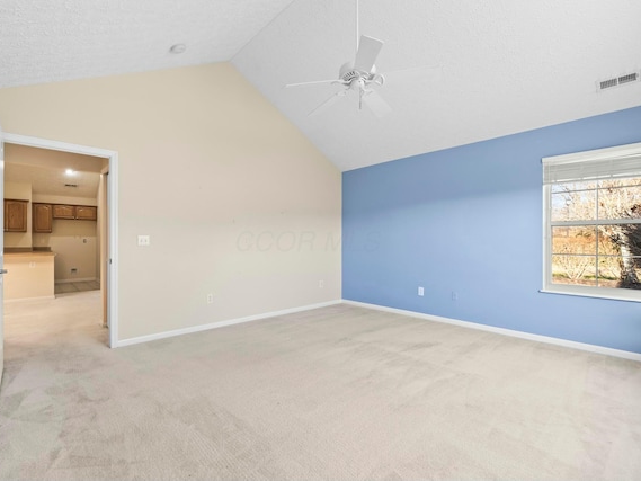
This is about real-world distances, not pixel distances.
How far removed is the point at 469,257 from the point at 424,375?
2199 mm

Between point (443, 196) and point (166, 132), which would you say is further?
point (443, 196)

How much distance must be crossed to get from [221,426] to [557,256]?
13.0ft

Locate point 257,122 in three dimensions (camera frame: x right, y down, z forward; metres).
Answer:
(-0.93, -1.73, 4.82)

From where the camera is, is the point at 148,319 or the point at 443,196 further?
the point at 443,196

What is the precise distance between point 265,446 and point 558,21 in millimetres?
3851

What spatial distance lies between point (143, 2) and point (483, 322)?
4861 millimetres

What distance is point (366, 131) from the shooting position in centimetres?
489

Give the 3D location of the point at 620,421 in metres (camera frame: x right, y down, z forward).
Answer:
(1.90, 1.15, 2.19)

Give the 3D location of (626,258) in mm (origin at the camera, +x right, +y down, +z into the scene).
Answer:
(3174, 187, 3581)

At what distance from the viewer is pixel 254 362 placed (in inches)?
123

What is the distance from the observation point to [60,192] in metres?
8.03

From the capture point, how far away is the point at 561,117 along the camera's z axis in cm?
372

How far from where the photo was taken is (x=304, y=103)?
15.5ft

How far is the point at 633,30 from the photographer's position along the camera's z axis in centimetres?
276

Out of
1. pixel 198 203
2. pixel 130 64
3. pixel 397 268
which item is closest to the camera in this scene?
pixel 130 64

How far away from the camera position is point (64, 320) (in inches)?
183

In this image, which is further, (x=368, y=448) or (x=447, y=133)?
(x=447, y=133)

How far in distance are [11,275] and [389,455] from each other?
739 centimetres

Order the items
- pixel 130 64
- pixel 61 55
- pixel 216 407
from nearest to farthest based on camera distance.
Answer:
pixel 216 407 → pixel 61 55 → pixel 130 64

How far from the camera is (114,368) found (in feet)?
9.47

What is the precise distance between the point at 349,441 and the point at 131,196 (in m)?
3.28

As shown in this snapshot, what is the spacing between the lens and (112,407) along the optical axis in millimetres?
2215
